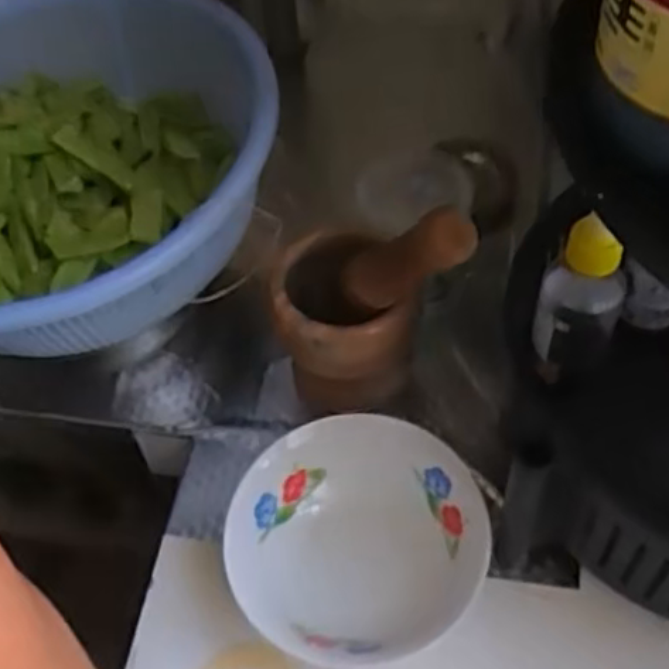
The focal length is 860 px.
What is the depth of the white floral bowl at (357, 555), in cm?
53.4
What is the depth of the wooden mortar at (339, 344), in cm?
57.7
